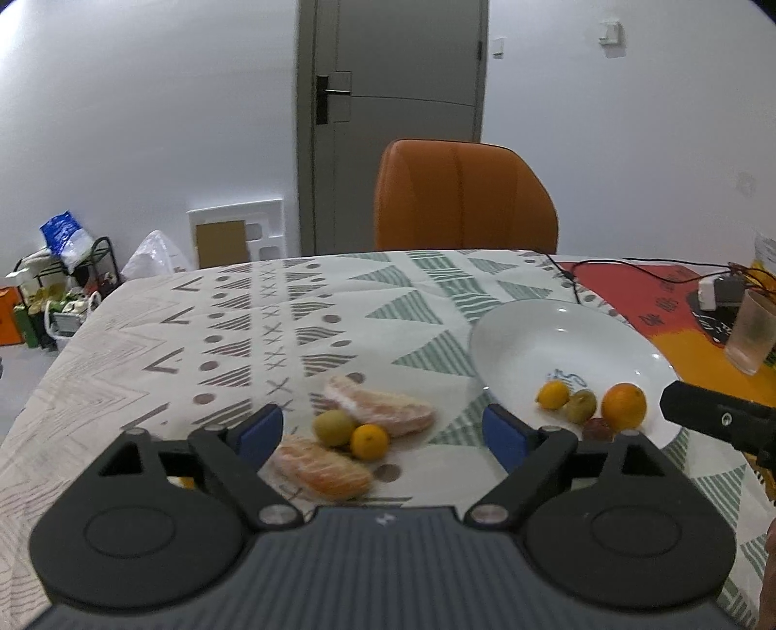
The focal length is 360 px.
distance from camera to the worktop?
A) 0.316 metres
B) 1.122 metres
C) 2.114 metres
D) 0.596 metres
A
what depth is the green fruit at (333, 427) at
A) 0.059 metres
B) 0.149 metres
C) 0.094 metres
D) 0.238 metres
D
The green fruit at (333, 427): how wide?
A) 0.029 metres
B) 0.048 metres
A
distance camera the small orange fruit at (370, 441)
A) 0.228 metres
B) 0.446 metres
A
